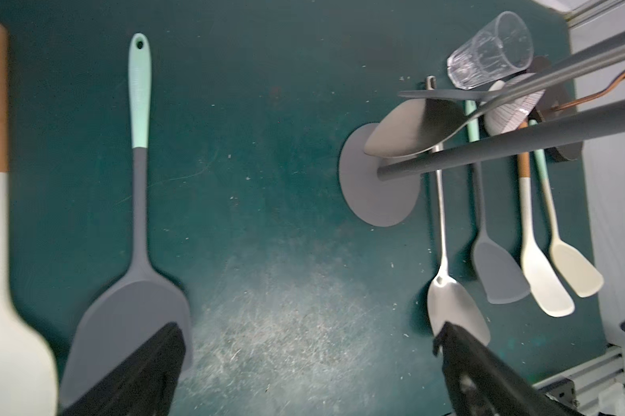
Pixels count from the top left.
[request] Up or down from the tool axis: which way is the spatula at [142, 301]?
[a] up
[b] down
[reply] b
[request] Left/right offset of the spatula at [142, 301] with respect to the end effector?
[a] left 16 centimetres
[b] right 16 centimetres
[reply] a
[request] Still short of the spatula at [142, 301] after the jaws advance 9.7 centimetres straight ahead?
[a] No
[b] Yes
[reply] b
